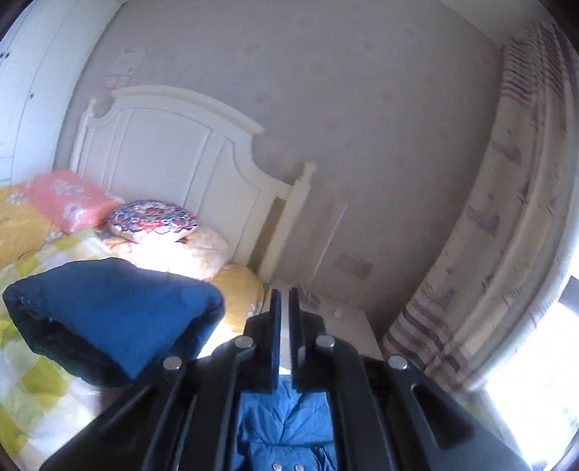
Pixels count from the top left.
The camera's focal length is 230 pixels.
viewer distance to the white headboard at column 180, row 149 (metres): 0.968
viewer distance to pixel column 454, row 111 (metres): 0.850
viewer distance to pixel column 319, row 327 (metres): 0.095
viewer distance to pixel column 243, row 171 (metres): 0.978
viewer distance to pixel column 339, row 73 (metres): 0.884
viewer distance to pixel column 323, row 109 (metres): 0.933
